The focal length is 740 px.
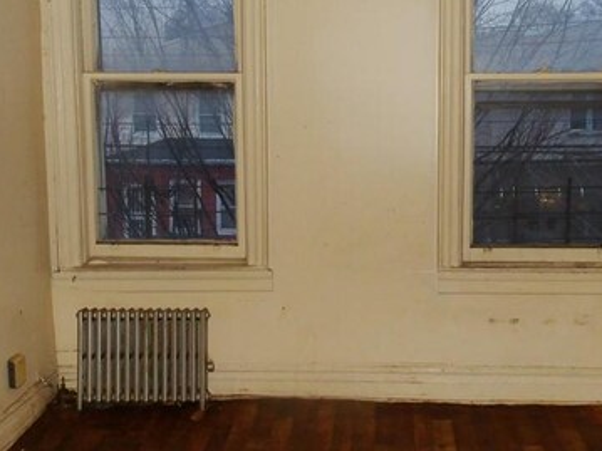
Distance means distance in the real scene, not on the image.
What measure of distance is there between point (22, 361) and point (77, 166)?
33.7 inches

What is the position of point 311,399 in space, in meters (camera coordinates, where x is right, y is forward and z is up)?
(0.05, 3.36, -0.77)

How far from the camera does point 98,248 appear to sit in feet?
11.5

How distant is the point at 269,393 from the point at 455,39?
5.79 ft

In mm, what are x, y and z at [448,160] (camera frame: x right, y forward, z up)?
(644, 3186, 285)

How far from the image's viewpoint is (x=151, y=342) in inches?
131

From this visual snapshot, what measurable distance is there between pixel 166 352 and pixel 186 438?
40cm

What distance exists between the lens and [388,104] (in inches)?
124

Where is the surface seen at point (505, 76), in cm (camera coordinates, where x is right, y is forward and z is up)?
(88, 312, 65)

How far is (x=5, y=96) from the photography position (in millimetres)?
2985

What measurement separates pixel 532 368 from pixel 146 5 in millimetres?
2349

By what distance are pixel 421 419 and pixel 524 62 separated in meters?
1.60

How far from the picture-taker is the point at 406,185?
320cm

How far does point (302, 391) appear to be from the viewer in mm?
3381

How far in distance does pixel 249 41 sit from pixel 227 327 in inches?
50.0

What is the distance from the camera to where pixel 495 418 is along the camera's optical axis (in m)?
3.15

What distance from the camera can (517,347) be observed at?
3.24 m

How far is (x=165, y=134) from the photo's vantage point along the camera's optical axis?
11.2 feet
